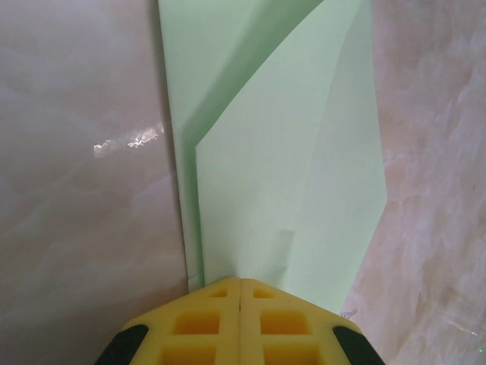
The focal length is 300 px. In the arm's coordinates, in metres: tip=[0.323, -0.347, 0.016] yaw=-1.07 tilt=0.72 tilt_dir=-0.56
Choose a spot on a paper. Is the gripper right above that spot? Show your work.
Paper: at (274, 104)
Going straight down, the gripper lands at: (235, 291)
Offset right in the picture ≈ 0.013 m
Offset up in the picture ≈ 0.059 m
Picture right, in the arm's axes = (cos(yaw), sin(yaw)) = (cos(-1.07), sin(-1.07)) = (0.480, -0.877)
Picture up, in the arm's axes = (-sin(yaw), cos(yaw)) = (0.877, 0.480)
Move = offset right × picture right + offset up × picture up = 0.013 × (0.480, -0.877) + 0.059 × (0.877, 0.480) = (0.058, 0.017) m
New position = tip + move = (0.323, -0.347) + (0.058, 0.017) = (0.381, -0.330) m
Distance to move = √(0.058² + 0.017²) = 0.060 m
Lined up (within 0.02 m)? 0.060 ≥ 0.02, so no
